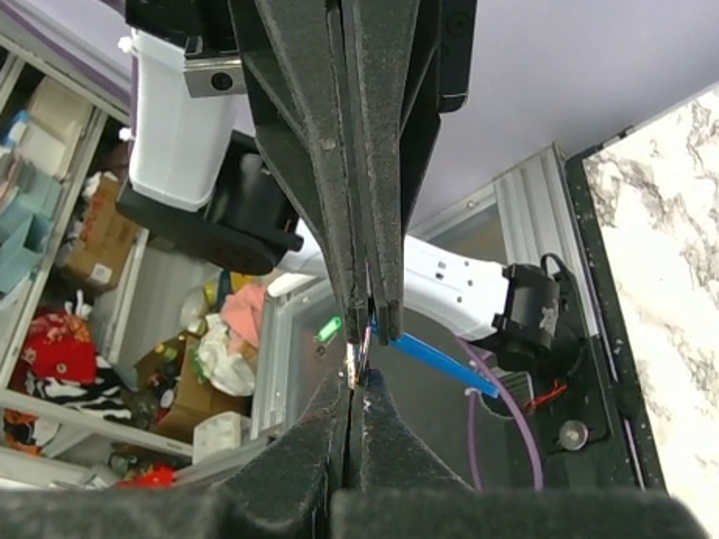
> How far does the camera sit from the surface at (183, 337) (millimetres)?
2255 millimetres
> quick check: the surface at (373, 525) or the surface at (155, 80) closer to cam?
The surface at (373, 525)
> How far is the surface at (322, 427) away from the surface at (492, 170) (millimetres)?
774 millimetres
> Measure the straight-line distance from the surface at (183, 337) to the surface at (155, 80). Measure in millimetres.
2039 millimetres
